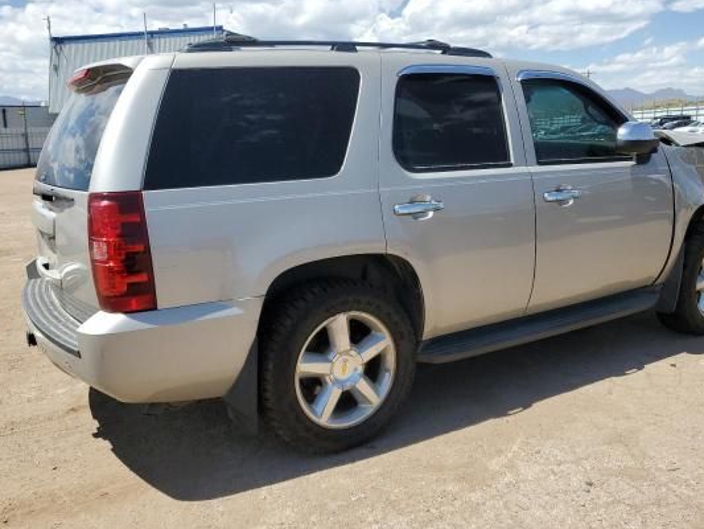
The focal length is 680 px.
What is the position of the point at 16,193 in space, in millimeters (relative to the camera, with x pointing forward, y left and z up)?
(17301, 8465, 1784)

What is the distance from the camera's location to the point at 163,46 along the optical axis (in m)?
30.8

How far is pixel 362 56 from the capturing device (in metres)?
3.39

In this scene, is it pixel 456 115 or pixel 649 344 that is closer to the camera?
pixel 456 115

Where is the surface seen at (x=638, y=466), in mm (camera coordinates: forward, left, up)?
(3097, -1330, -935)

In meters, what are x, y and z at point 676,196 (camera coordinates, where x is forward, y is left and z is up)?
(4.50, -2.19, 0.46)

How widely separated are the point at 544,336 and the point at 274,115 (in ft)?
6.62

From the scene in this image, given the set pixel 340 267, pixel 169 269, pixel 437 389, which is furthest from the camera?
pixel 437 389

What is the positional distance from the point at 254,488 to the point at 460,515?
0.92m

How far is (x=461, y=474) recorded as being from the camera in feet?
10.1

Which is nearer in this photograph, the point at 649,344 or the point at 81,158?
the point at 81,158

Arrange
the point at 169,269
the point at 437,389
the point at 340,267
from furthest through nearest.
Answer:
the point at 437,389 → the point at 340,267 → the point at 169,269

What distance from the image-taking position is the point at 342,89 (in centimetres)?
328

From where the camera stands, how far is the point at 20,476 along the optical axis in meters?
3.19

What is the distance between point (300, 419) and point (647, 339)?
9.76 ft

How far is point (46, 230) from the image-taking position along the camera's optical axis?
130 inches

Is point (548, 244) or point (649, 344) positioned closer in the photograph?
point (548, 244)

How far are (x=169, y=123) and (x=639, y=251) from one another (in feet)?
10.1

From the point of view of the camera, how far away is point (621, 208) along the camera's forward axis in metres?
4.16

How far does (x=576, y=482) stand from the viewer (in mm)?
2982

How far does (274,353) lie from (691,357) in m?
3.01

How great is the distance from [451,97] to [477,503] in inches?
81.5

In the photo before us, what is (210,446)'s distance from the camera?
11.3 feet
